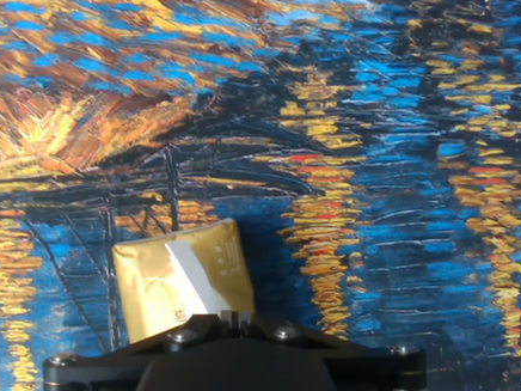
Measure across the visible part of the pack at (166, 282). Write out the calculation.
Real span ≈ 8.8 cm
Endpoints: (119, 294), (245, 264)
Apparent span = √((245 - 119)² + (294 - 264)²) = 130 px
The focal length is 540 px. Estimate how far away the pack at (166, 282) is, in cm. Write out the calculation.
Depth = focal length × real span / apparent span = 540 × 8.8 / 130 = 36.6 cm
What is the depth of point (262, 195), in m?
0.431
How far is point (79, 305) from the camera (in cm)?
41.6
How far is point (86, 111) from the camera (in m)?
0.432
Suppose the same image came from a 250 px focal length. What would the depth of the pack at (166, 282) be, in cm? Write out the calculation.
Depth = focal length × real span / apparent span = 250 × 8.8 / 130 = 16.9 cm
